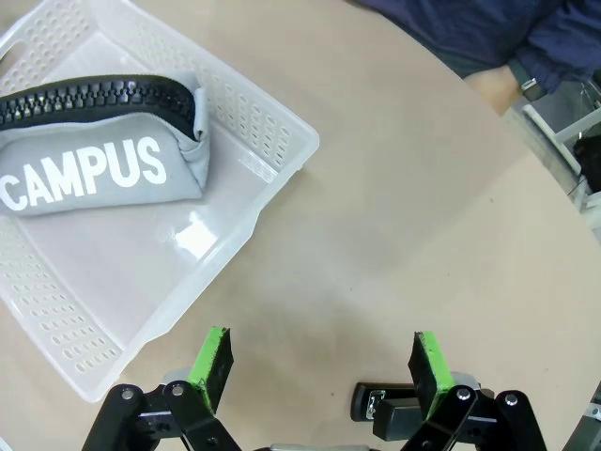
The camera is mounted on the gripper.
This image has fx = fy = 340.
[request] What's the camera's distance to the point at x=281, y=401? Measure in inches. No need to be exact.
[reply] The camera is 9 in from the point at x=281, y=401.
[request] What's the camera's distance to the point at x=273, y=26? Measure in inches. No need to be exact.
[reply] The camera is 11 in from the point at x=273, y=26.
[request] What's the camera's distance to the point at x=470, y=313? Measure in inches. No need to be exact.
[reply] The camera is 9 in from the point at x=470, y=313.
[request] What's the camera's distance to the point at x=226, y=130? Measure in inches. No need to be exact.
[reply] The camera is 10 in from the point at x=226, y=130.
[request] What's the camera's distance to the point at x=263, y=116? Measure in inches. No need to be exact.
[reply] The camera is 8 in from the point at x=263, y=116.
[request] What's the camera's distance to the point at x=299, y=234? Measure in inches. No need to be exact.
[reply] The camera is 10 in from the point at x=299, y=234.
